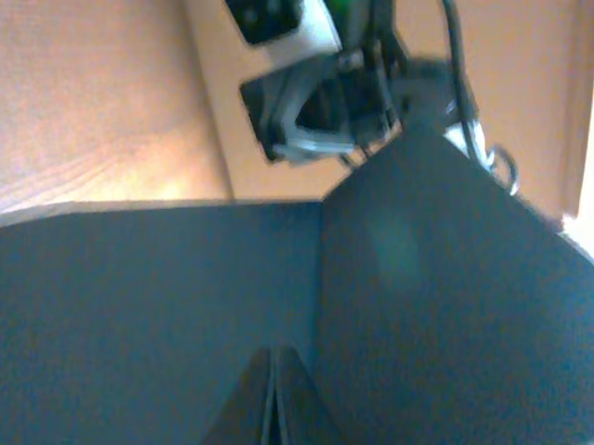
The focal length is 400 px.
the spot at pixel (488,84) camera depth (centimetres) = 82
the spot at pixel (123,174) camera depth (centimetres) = 50
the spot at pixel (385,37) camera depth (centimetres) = 33
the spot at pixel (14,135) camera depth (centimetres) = 34
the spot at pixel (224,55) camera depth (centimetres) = 87
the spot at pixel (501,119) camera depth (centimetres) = 85
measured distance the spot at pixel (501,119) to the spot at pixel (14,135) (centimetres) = 85
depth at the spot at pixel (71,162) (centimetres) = 40
